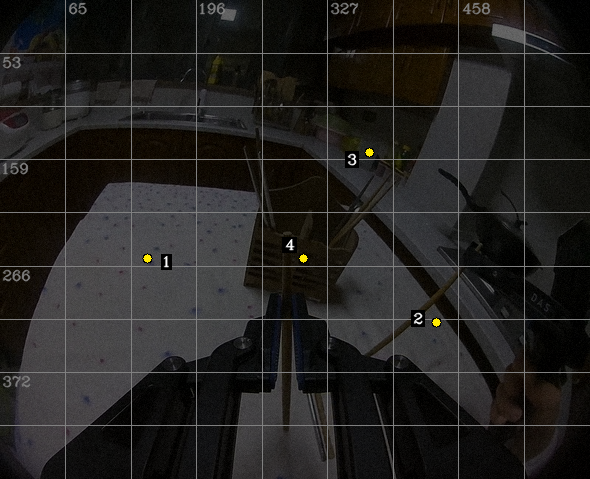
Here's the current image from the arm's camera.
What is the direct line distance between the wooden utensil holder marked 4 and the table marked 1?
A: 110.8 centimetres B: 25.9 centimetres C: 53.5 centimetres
B
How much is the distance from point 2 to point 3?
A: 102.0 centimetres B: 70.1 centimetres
A
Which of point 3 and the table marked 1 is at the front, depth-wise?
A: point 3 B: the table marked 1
B
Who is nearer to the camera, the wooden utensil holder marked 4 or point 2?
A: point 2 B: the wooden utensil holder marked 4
B
